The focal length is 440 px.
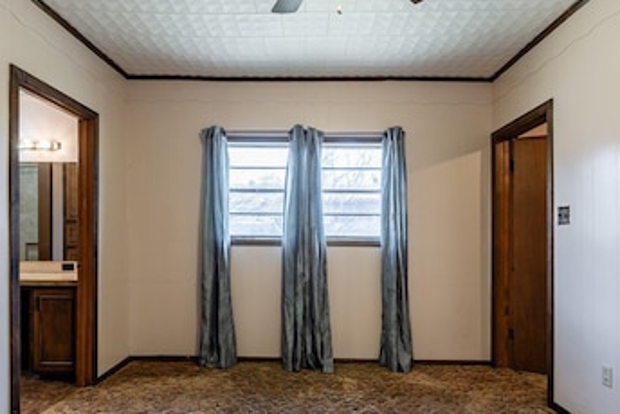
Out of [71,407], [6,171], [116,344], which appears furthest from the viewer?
[116,344]

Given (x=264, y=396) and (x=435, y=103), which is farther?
(x=435, y=103)

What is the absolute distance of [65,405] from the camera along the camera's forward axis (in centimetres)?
288

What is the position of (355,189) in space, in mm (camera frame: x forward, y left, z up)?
(4022, -419, 143)

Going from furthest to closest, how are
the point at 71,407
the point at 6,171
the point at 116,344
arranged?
the point at 116,344, the point at 71,407, the point at 6,171

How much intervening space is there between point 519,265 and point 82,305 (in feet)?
11.5

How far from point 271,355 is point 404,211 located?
5.64 feet

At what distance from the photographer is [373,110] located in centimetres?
397

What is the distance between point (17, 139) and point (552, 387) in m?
3.62

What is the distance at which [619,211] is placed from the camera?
231cm

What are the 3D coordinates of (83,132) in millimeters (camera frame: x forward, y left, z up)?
(3430, 1726, 561)

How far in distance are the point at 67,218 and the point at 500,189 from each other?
12.2ft

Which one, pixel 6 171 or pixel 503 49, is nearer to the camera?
pixel 6 171

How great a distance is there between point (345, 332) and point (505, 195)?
1.81 m

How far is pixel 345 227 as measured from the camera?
3.98 m

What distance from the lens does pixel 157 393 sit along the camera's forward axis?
123 inches

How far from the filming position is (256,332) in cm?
389

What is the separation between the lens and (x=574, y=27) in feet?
8.93

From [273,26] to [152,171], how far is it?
177 centimetres

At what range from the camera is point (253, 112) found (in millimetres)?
3982

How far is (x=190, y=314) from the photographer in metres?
3.93

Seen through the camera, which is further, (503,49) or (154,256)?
(154,256)

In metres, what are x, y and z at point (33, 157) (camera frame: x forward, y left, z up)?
(3.89, 2.40, 0.42)
